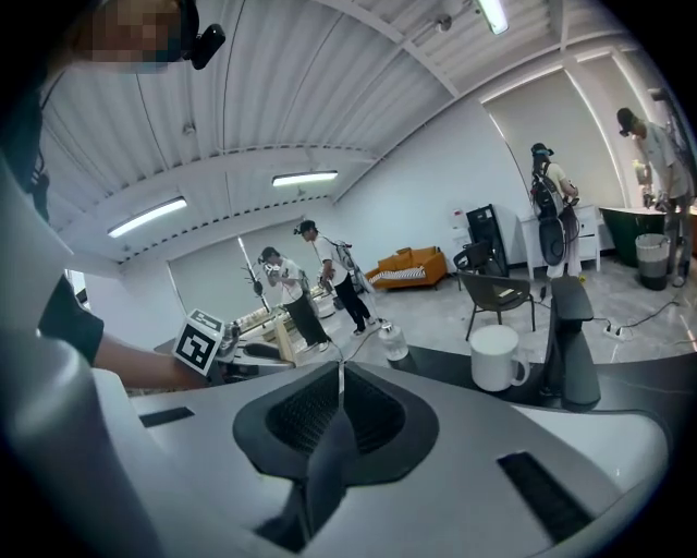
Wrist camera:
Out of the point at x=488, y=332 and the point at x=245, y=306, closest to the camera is the point at x=488, y=332.
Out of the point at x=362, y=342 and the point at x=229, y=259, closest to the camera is the point at x=362, y=342.
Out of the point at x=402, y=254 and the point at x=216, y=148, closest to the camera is the point at x=216, y=148.
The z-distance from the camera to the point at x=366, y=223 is three hundred sixty-nine centimetres.
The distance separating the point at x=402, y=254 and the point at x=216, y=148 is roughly three hundred forty centimetres.
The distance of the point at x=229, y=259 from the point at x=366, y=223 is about three hundred twenty-five centimetres.
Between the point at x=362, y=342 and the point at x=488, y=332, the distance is one hundred eighty-eight centimetres.
